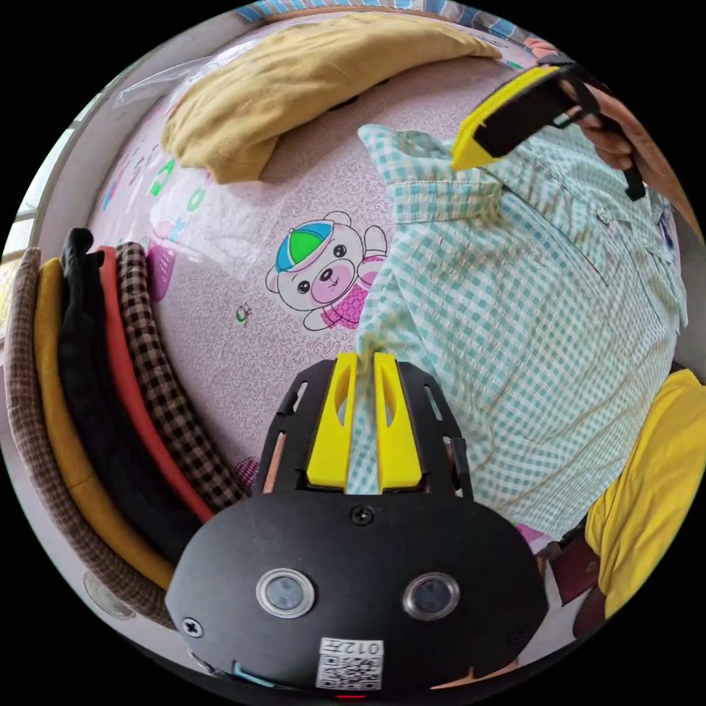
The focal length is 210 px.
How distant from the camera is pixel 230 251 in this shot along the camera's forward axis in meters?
0.24

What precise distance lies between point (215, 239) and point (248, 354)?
0.612 feet

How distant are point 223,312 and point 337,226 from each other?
19.4 cm

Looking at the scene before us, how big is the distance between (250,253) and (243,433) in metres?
0.26

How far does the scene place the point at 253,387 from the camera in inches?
10.52

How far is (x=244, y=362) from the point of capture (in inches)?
10.38

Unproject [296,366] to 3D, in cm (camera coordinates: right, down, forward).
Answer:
(-7.4, 0.8, 25.0)

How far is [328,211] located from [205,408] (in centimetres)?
35.0

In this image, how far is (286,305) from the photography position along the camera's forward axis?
0.779 feet

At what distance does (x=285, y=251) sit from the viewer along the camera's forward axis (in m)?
0.23

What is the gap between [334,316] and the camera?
0.756 ft

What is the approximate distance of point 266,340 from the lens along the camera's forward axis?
0.825 feet

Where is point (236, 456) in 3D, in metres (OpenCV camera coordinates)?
(-0.206, 0.165, 0.301)

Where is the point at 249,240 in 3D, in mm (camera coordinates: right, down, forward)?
(-143, -160, 231)

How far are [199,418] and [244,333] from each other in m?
0.20

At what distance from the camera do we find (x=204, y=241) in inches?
9.56

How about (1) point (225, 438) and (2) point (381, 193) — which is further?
(1) point (225, 438)

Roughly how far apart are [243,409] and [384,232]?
301 mm

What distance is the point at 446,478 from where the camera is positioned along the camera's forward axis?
61 mm

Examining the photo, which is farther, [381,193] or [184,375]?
[184,375]
